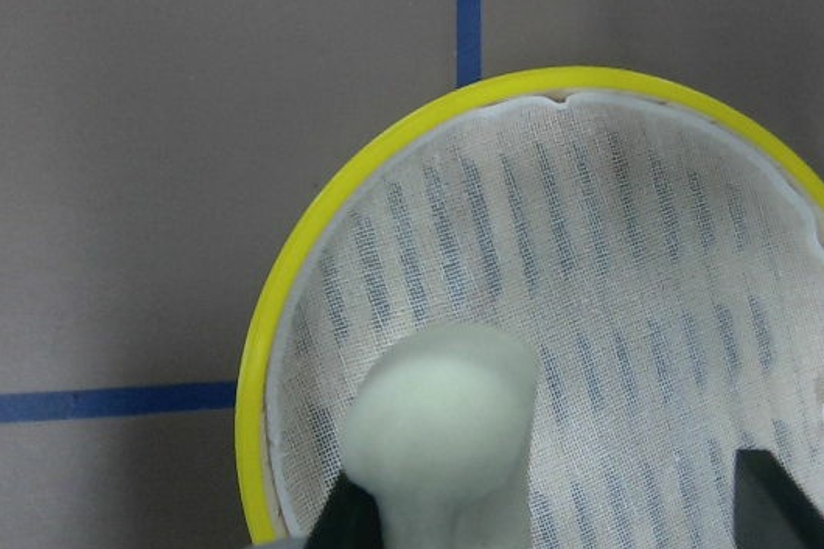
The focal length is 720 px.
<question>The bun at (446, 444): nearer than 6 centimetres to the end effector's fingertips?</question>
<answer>Yes.</answer>
